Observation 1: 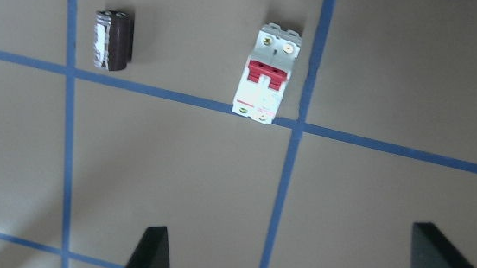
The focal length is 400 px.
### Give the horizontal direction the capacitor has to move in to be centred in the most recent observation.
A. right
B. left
A. right

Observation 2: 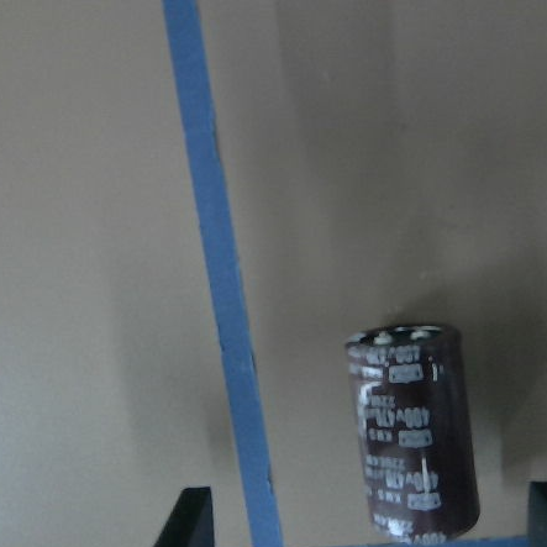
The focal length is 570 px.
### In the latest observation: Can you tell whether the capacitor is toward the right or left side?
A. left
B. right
B. right

